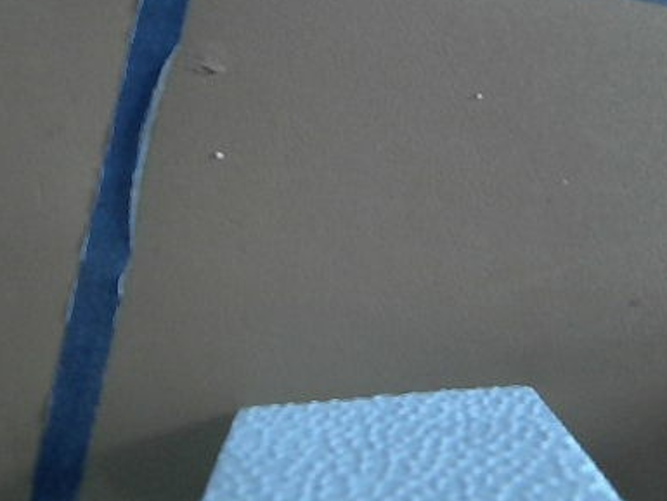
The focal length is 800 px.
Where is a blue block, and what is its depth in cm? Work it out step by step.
Pixel: (470, 479)
Endpoints: (212, 478), (603, 478)
Size in pixels = 603 - 212 = 391 px
Actual size: about 6.0 cm
Distance from the camera = focal length * actual size / size in pixels = 800 * 6.0 / 391 = 12.3 cm
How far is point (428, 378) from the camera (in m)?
0.16
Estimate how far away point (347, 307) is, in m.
0.16
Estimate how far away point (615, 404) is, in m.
0.16
